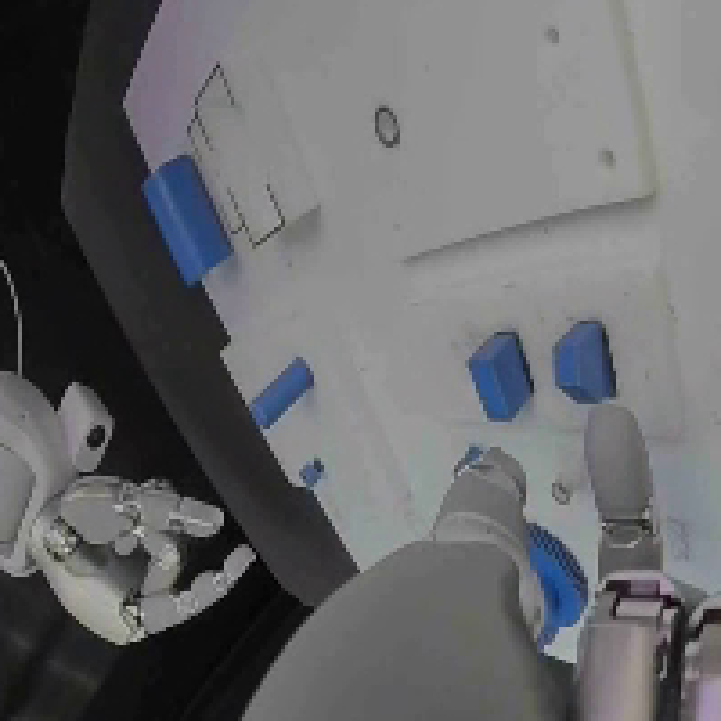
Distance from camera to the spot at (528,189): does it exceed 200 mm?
No

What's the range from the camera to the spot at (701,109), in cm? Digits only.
10.0

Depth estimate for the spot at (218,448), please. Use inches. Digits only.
22.1

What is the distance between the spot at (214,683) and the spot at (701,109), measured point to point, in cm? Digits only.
129.7

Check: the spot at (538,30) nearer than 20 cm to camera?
Yes

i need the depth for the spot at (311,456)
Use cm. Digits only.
33.1

